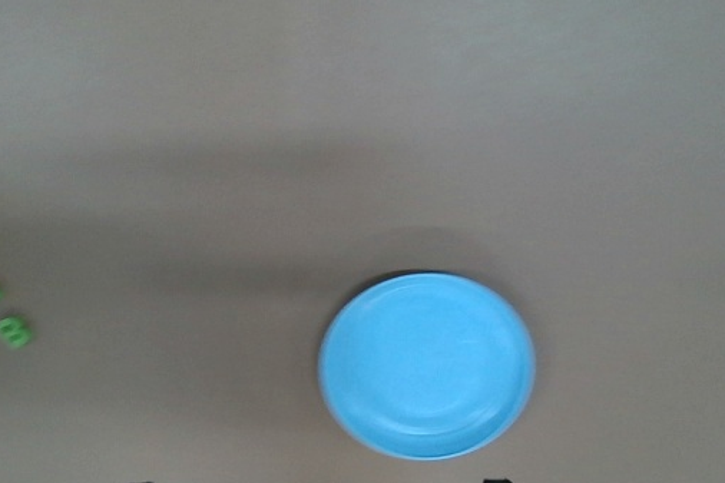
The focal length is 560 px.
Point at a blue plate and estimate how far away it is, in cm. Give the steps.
Position in the image: (427, 357)
Opposite edges: (320, 366), (533, 366)
Apparent span = 533 - 320 = 213 px
Actual span: about 20.1 cm
Distance from the camera = focal length * actual span / apparent span = 560 * 20.1 / 213 = 52.8 cm
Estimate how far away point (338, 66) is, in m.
0.466
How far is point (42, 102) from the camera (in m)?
0.493
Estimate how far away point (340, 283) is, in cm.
52.9
